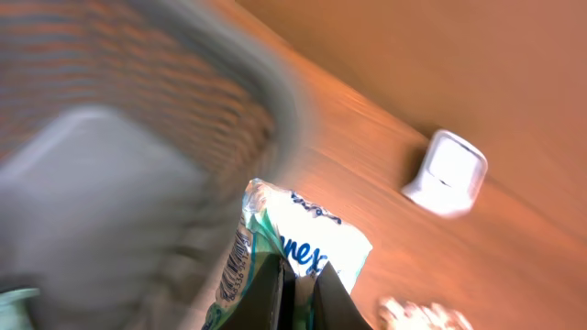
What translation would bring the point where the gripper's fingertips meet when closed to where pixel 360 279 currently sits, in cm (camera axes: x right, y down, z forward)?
(11.1, 15.4, 39.7)

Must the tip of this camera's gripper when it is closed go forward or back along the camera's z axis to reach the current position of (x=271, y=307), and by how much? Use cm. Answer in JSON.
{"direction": "back", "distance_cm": 3.3}

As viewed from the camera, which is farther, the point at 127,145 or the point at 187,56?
the point at 127,145

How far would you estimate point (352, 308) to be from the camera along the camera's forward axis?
62 mm

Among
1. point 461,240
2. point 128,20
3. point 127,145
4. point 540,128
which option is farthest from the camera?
point 461,240

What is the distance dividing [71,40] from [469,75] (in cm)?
54.8

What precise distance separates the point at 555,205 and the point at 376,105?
454 millimetres

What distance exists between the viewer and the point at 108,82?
13.66 inches

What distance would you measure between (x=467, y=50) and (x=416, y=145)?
0.211 metres

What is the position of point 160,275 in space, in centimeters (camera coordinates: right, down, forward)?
(-16.9, 13.9, 37.5)

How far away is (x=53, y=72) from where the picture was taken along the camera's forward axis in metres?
0.331

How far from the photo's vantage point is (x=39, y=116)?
35.9 centimetres

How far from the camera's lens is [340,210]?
20.37 inches

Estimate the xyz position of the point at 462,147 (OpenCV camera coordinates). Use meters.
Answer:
(0.303, -0.034, 0.534)

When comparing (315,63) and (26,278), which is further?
(315,63)

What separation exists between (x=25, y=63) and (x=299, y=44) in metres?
0.431

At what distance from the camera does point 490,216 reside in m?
0.626

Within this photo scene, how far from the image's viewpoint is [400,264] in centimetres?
52.4

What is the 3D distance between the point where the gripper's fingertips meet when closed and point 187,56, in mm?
208

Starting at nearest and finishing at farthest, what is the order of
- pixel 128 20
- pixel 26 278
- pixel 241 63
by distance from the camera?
pixel 241 63, pixel 128 20, pixel 26 278

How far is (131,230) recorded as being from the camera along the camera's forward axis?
380 mm

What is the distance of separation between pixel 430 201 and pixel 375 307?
0.214 metres

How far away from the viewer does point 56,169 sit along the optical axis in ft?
1.216

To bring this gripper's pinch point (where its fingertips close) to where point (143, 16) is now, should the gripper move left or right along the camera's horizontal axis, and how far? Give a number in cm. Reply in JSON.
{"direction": "left", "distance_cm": 11.5}

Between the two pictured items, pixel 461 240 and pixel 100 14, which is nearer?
pixel 100 14

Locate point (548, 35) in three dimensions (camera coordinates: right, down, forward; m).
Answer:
(0.338, -0.174, 0.393)
